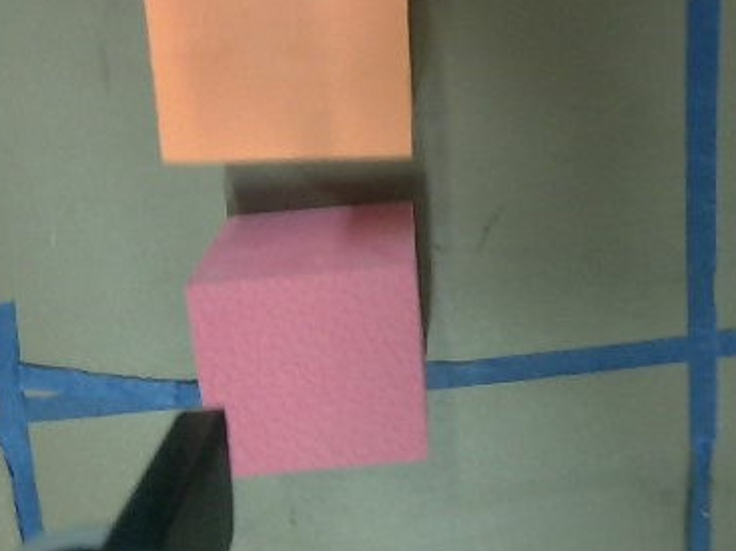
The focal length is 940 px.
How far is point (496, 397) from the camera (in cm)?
32.2
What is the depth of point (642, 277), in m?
0.31
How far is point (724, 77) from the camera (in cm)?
28.9
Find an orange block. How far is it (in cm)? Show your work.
Location: (277, 13)
Endpoints: (150, 40), (408, 33)
Size in the image = √((408 - 150)² + (40 - 33)²) = 258 px
Real size ≈ 6.0 cm
Depth = focal length × real size / size in the image = 940 × 6.0 / 258 = 21.9 cm
